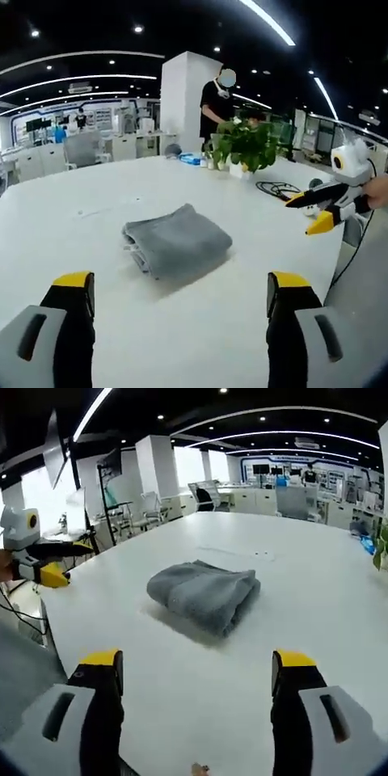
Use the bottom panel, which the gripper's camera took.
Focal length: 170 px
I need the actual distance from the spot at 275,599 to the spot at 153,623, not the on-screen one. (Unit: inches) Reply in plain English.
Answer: distance from the spot at 275,599 to the spot at 153,623 is roughly 10.1 inches
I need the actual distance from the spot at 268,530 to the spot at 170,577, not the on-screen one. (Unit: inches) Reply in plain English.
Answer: distance from the spot at 268,530 to the spot at 170,577 is roughly 22.2 inches
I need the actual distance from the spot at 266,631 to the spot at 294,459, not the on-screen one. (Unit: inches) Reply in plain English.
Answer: distance from the spot at 266,631 to the spot at 294,459 is roughly 292.9 inches
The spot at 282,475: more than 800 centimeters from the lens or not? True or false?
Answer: False
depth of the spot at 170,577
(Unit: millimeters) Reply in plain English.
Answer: The spot at 170,577 has a depth from the camera of 357 millimeters.
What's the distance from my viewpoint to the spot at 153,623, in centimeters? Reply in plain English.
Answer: The z-distance from the camera to the spot at 153,623 is 32.8 centimeters.
